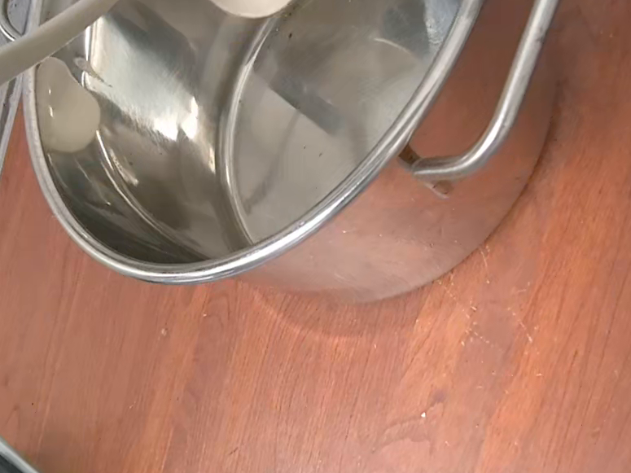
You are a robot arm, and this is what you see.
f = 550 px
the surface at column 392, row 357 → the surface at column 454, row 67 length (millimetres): 203
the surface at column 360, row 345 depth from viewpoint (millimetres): 359
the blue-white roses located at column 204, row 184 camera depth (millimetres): no blue-white roses in view
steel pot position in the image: column 396, row 248
